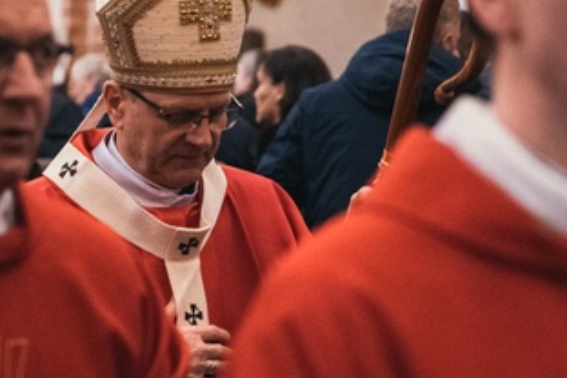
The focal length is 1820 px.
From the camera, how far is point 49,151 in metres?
7.77

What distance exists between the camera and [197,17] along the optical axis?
3586mm

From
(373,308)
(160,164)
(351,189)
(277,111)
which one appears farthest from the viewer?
(277,111)

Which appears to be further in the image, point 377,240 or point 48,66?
point 48,66

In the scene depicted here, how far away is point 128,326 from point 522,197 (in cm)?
85

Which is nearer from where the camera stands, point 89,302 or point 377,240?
point 377,240

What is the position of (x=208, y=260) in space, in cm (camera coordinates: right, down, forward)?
(-15, 14, 353)

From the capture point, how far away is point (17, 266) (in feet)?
7.27

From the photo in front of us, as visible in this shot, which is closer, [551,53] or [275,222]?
[551,53]

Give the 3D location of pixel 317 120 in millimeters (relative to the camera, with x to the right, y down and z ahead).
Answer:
(92, -187, 4987)

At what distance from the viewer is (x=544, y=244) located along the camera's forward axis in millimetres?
1567

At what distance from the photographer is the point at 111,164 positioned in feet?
11.5

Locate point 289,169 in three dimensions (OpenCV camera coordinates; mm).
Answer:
(18, -54, 5105)

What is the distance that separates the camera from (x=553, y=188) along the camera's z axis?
1559mm

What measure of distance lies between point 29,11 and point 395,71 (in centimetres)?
281

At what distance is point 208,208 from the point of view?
11.5ft

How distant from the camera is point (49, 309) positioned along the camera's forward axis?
7.26 feet

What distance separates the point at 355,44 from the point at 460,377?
12195mm

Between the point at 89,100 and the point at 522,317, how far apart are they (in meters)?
6.68

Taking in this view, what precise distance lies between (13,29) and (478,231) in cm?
77

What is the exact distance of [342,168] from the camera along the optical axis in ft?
16.2

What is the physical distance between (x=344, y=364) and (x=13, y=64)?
778 millimetres

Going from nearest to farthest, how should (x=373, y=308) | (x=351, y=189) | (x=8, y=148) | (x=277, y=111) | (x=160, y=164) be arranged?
(x=373, y=308)
(x=8, y=148)
(x=160, y=164)
(x=351, y=189)
(x=277, y=111)
